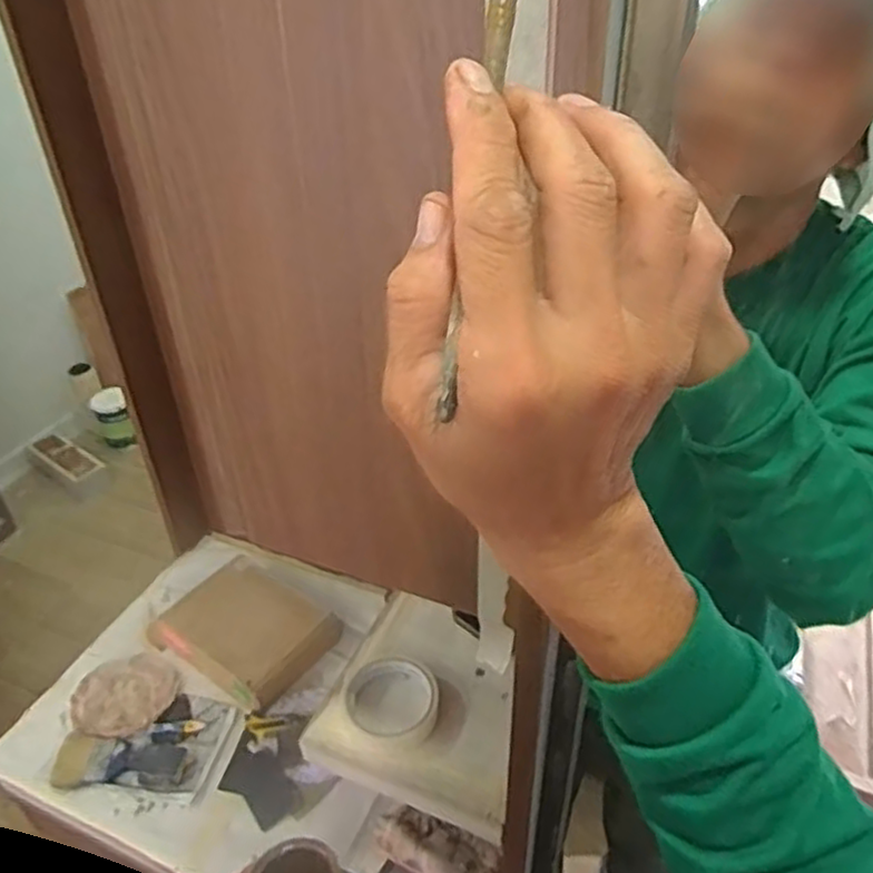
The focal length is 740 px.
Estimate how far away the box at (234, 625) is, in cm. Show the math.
Edge pixels: (190, 591), (306, 672)
Real span ≈ 26.8 cm
Span in pixels = √((306 − 190)² + (672 − 591)²) = 141 px
Distance from the camera = focal length × real span / span in pixels = 740 × 26.8 / 141 = 140.7 cm
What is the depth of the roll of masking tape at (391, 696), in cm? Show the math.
Edge pixels: (344, 701), (439, 701)
Real span ≈ 9.0 cm
Span in pixels = 439 − 344 = 95 px
Distance from the camera = focal length × real span / span in pixels = 740 × 9.0 / 95 = 70.1 cm
